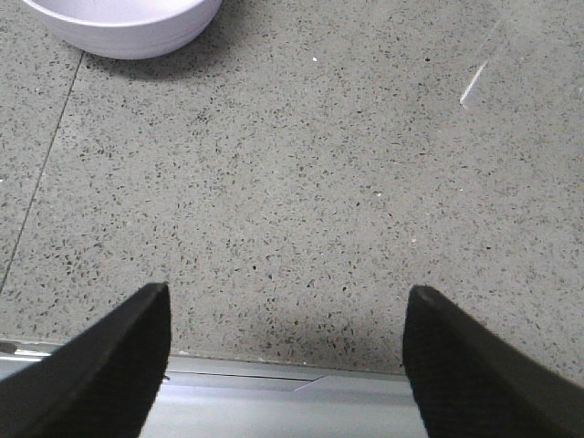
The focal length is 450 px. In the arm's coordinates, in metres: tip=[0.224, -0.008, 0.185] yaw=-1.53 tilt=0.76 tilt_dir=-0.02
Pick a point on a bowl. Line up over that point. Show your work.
Bowl: pixel (120, 29)
Going straight down, the gripper lands at: (270, 352)
Gap right in the image: about -0.088 m
Gap up in the image: about 0.161 m
Image right, in the arm's axes = (cos(yaw), sin(yaw)) = (cos(-1.53), sin(-1.53)) = (0.041, -0.999)
Image up, in the arm's axes = (-sin(yaw), cos(yaw)) = (0.999, 0.041)
Move = gap right * image right + gap up * image up = -0.088 * (0.041, -0.999) + 0.161 * (0.999, 0.041) = (0.157, 0.095) m
Target = tip + move = (0.224, -0.008) + (0.157, 0.095) = (0.381, 0.087) m
Distance to move = sqrt(0.157^2 + 0.095^2) = 0.184 m
Lined up before moving (within 0.02 m)? 0.184 >= 0.02, so no
